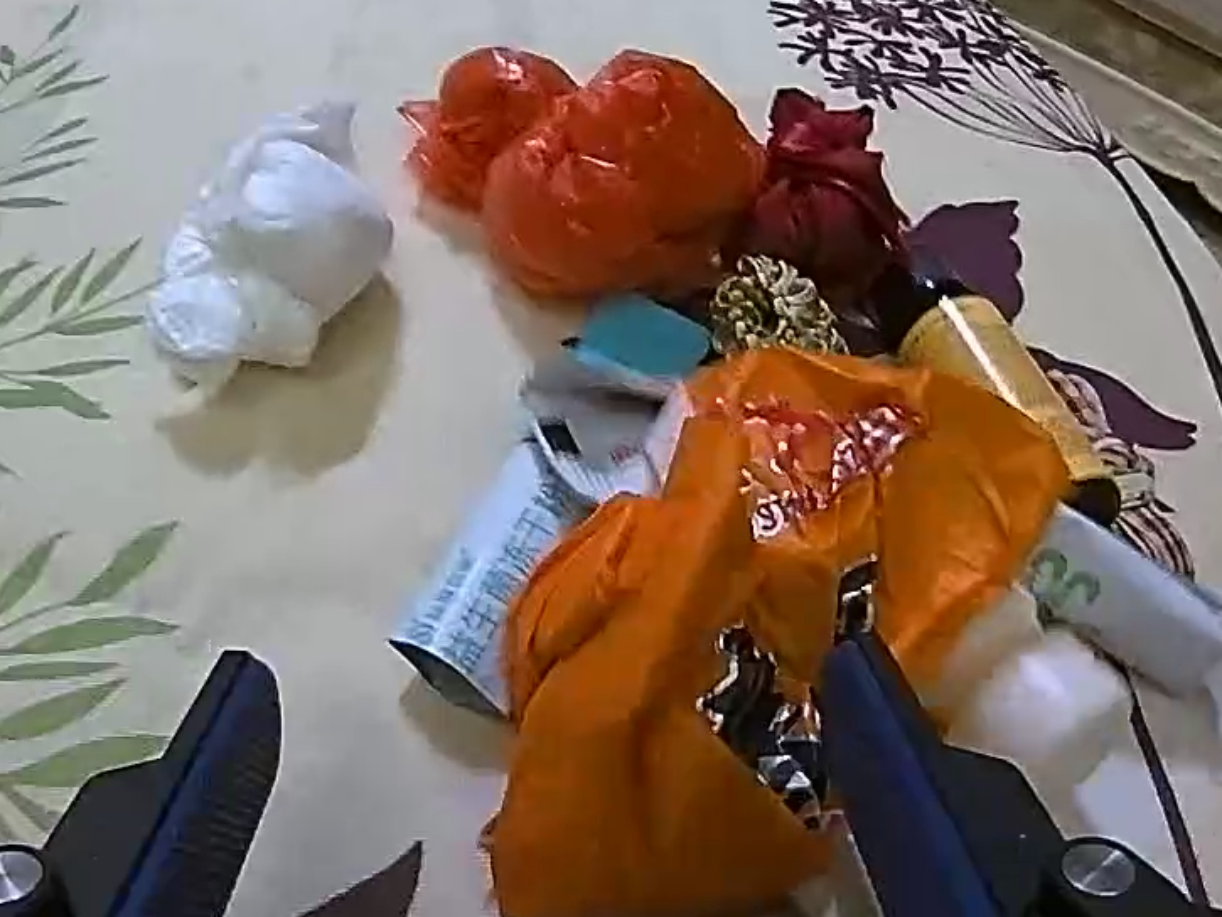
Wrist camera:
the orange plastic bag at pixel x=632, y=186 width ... 55 mm
